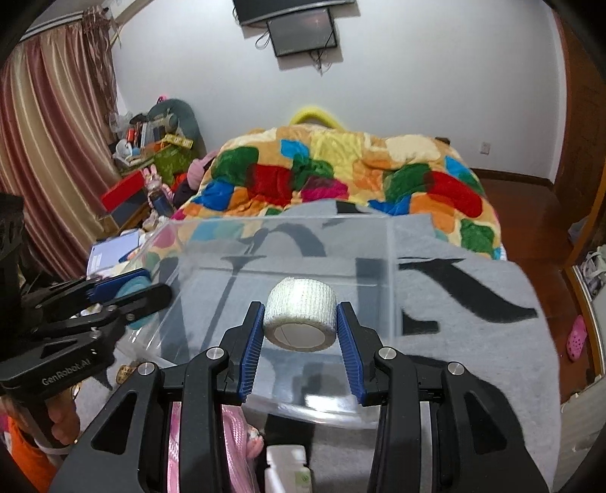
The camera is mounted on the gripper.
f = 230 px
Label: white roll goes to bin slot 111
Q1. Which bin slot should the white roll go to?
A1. The white roll should go to bin slot 111.

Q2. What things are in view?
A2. A white roll, a clear plastic bin, a colourful quilt, a grey blanket, striped curtains, a wall-mounted screen and black gripper jaws.

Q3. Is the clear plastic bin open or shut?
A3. The clear plastic bin is open.

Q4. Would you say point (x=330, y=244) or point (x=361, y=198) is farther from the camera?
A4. point (x=361, y=198)

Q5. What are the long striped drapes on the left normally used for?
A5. Covering a window

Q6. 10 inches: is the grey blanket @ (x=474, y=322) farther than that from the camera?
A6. No

